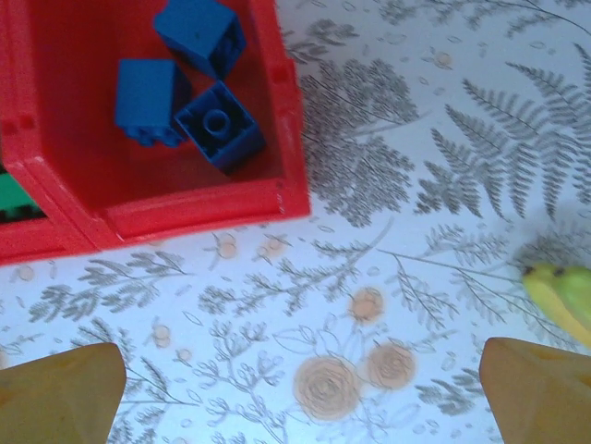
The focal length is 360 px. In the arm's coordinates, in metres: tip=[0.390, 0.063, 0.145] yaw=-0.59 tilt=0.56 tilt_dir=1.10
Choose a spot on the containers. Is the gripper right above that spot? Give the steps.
Containers: at (185, 217)
Where the gripper would land: (315, 303)
Gap right in the picture ≈ -0.067 m
Gap up in the picture ≈ 0.050 m
Picture right, in the arm's axes = (cos(yaw), sin(yaw)) = (cos(-0.59), sin(-0.59)) = (0.831, -0.556)
Picture up, in the arm's axes = (-sin(yaw), cos(yaw)) = (0.556, 0.831)
Move = gap right * picture right + gap up * picture up = -0.067 * (0.831, -0.556) + 0.050 * (0.556, 0.831) = (-0.028, 0.079) m
New position = tip + move = (0.390, 0.063) + (-0.028, 0.079) = (0.362, 0.142) m
Length of the move = sqrt((-0.028)^2 + 0.079^2) = 0.084 m
Lined up (within 0.02 m)? 0.084 >= 0.02, so no
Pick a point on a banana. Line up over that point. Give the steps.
Banana: at (563, 292)
Where the gripper would land: (315, 303)
Gap right in the picture ≈ 0.123 m
Gap up in the picture ≈ 0.007 m
Picture right, in the arm's axes = (cos(yaw), sin(yaw)) = (cos(-0.59), sin(-0.59)) = (0.831, -0.556)
Picture up, in the arm's axes = (-sin(yaw), cos(yaw)) = (0.556, 0.831)
Move = gap right * picture right + gap up * picture up = 0.123 * (0.831, -0.556) + 0.007 * (0.556, 0.831) = (0.106, -0.063) m
New position = tip + move = (0.390, 0.063) + (0.106, -0.063) = (0.496, 0.000) m
Length of the move = sqrt(0.106^2 + (-0.063)^2) = 0.123 m
Lined up before the move (within 0.02 m)? 0.123 >= 0.02, so no
